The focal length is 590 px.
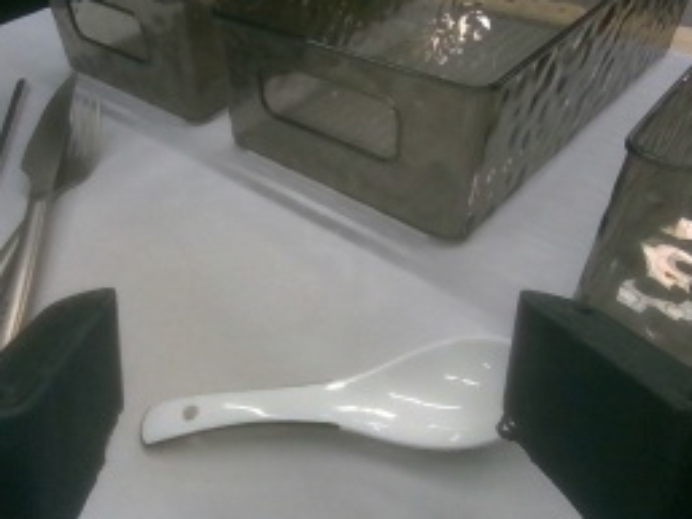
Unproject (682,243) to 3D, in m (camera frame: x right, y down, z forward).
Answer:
(0.104, -0.005, 0.201)

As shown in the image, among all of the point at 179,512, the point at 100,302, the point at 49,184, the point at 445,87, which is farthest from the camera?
the point at 49,184

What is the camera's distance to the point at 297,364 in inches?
8.90

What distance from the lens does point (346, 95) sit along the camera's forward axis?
0.870 ft

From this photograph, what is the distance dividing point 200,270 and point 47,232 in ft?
0.295

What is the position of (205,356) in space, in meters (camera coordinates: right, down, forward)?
(-0.056, 0.039, 0.227)

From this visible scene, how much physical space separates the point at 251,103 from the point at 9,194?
14.5cm

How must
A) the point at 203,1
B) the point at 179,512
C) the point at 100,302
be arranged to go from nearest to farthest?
the point at 100,302 → the point at 179,512 → the point at 203,1

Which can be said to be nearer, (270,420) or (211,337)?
(270,420)

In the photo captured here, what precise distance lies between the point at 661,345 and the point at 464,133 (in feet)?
0.344

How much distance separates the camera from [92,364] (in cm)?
8.1

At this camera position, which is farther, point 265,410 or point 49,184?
point 49,184

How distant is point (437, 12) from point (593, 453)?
438mm

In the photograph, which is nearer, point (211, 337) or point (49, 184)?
point (211, 337)

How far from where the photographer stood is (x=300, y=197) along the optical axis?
30.3 centimetres

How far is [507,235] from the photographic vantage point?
11.17 inches

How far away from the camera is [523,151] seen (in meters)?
0.285

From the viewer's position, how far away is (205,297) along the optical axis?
251mm

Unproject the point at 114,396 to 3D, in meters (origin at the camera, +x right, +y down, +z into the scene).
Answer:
(-0.038, 0.023, 0.091)

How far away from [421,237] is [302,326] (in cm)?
7.7

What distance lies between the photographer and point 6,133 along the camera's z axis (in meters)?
0.351

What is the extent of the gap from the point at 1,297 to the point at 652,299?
0.863ft

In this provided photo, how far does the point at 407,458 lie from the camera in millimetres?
199
